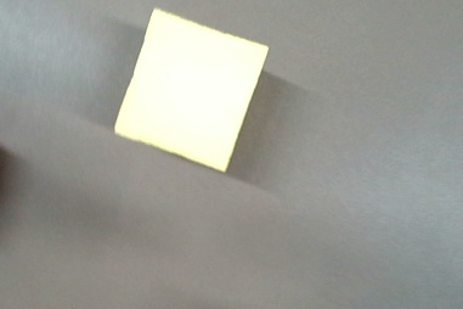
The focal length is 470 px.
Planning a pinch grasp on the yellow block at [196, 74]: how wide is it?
approximately 58 mm
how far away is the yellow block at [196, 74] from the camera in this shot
approximately 231 mm
